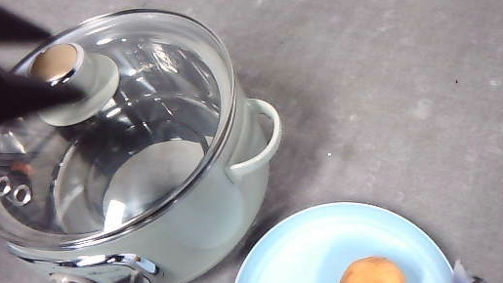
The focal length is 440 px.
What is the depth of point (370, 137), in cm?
48.6
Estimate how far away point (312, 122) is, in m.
0.507
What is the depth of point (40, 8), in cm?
68.4
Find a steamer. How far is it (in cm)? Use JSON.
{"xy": [228, 211], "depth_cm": 37.7}
